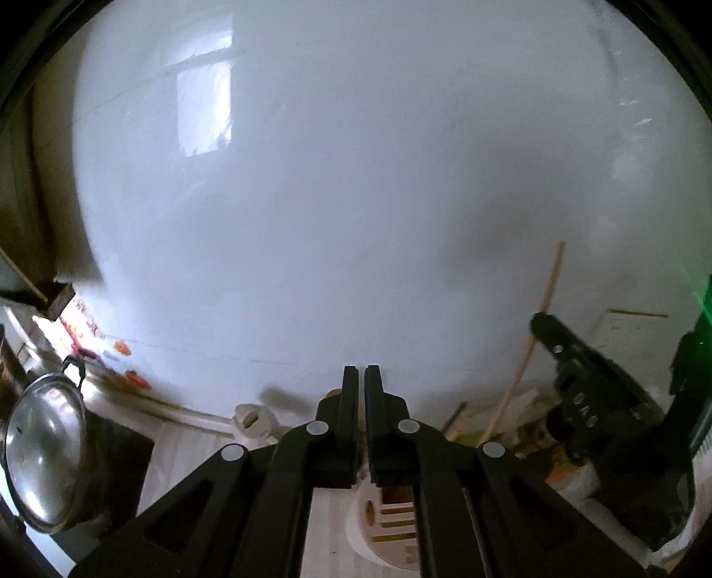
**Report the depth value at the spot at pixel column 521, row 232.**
About 7.8 inches.

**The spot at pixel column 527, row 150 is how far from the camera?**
About 6.0 inches.

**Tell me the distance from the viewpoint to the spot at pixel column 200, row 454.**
About 15.5 inches.

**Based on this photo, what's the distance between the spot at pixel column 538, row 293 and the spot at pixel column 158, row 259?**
About 15.0 inches.

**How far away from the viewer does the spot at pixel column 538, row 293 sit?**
About 9.5 inches.

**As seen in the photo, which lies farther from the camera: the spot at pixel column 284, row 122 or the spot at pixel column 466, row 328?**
The spot at pixel column 466, row 328.

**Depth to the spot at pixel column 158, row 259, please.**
About 8.2 inches.

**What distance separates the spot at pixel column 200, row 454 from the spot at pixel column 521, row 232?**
About 23.2 inches.

